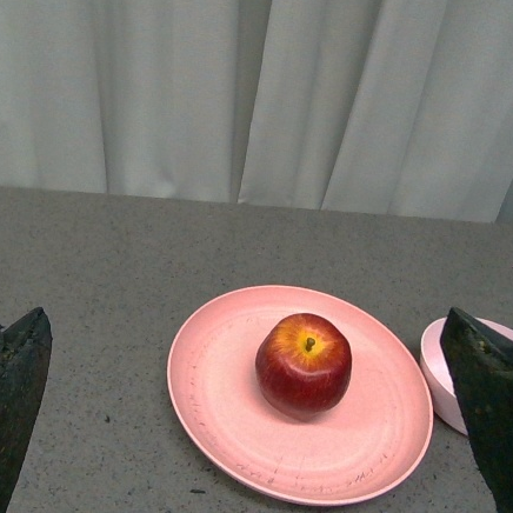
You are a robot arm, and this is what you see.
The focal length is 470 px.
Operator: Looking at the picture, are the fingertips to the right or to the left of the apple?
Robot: left
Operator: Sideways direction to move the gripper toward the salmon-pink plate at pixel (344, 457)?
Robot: right
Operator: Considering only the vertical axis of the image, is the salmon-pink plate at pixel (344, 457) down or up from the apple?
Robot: down
